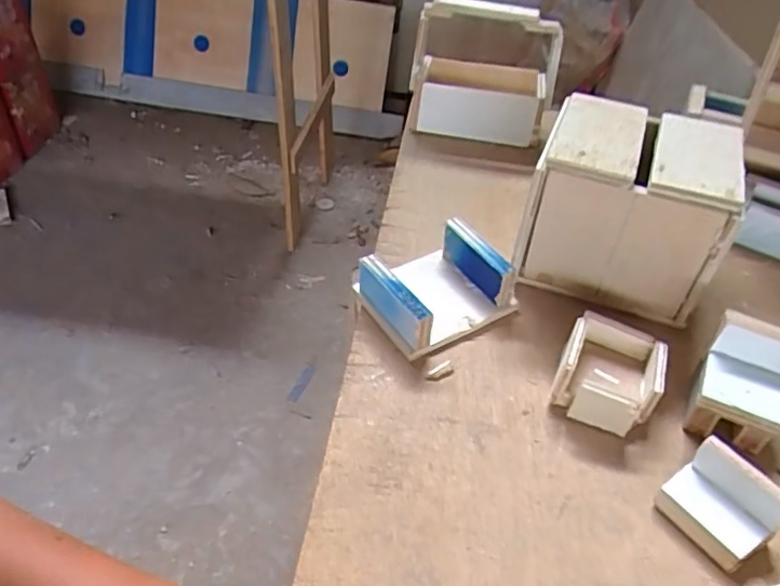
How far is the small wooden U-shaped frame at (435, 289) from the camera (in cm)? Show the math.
Edges: (372, 317), (501, 255)
Real size: about 12.8 cm
Size in pixels = sqrt((501 - 372)^2 + (317 - 255)^2) = 143 px
Focal length: about 620 px
Depth = focal length * real size / size in pixels = 620 * 12.8 / 143 = 55.5 cm
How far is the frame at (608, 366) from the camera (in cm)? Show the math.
Edges: (561, 354), (663, 395)
Real size: about 8.6 cm
Size in pixels = sqrt((663 - 561)^2 + (395 - 354)^2) = 110 px
Depth = focal length * real size / size in pixels = 620 * 8.6 / 110 = 48.5 cm
